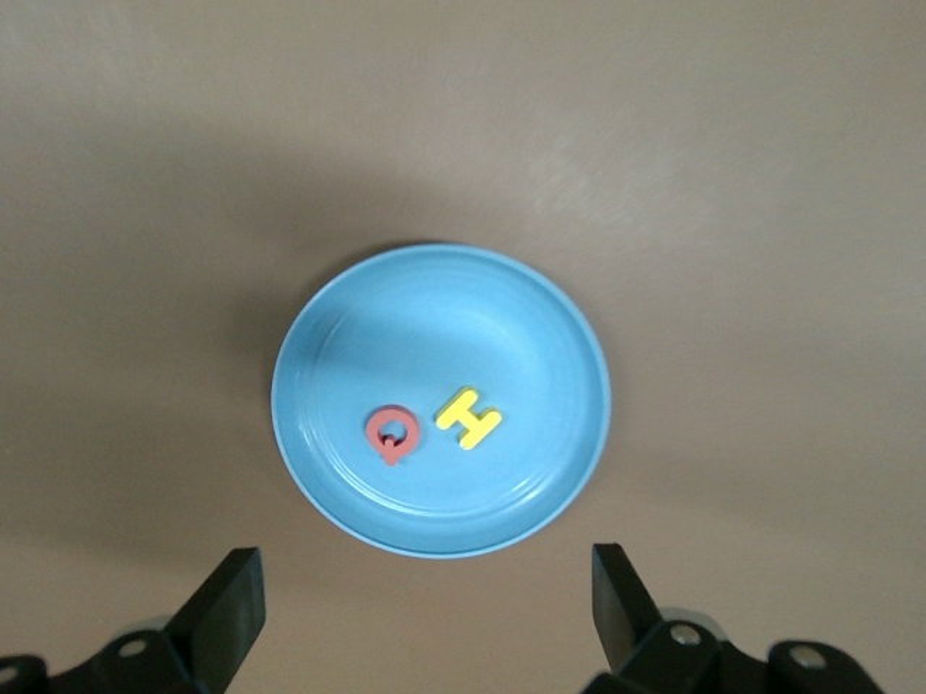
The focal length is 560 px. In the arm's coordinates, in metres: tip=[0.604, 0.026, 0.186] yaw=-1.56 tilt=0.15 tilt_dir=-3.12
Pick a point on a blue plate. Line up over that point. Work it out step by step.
Blue plate: at (444, 346)
Where the gripper would land: (444, 369)
Offset right in the picture ~ 0.000 m
Offset up in the picture ~ 0.014 m
Picture right, in the arm's axes = (cos(yaw), sin(yaw)) = (cos(-1.56), sin(-1.56)) = (0.011, -1.000)
Picture up, in the arm's axes = (-sin(yaw), cos(yaw)) = (1.000, 0.011)
Move = offset right * picture right + offset up * picture up = 0.000 * (0.011, -1.000) + 0.014 * (1.000, 0.011) = (0.014, 0.000) m
Target = tip + move = (0.604, 0.026) + (0.014, 0.000) = (0.618, 0.026) m
Length of the move = sqrt(0.014**2 + 0.000**2) = 0.014 m
Lined up before moving (within 0.02 m)? 0.014 < 0.02, so yes
